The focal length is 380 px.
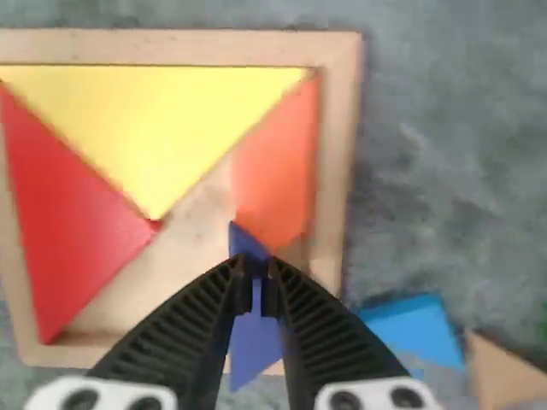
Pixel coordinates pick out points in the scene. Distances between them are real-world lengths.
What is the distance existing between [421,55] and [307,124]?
1.57 inches

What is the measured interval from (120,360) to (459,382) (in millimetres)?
130

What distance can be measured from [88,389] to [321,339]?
5.0 cm

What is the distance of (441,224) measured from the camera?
0.431 feet

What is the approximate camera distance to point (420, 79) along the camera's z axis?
0.389 ft

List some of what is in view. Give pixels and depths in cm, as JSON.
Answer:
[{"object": "square wooden tray", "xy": [338, 154], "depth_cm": 12.1}, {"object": "light blue triangle", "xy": [406, 328], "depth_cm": 13.3}, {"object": "red triangle", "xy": [64, 214], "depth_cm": 13.2}, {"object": "orange triangle", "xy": [278, 183], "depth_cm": 12.4}, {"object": "yellow triangle", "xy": [158, 128], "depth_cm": 12.2}]

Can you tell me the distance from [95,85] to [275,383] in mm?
128

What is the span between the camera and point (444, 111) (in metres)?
0.121

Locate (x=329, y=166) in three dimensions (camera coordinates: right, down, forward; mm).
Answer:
(15, -12, 122)

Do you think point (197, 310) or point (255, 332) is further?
point (255, 332)

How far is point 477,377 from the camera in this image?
0.143m

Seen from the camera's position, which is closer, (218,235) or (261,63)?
(261,63)

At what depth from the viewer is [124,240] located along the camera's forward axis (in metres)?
0.133

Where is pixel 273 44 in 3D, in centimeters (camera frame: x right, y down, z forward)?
(-0.2, -4.7, 11.3)

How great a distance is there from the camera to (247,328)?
135 millimetres

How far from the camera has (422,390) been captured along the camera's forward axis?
0.243 ft

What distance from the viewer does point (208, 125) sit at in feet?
0.397
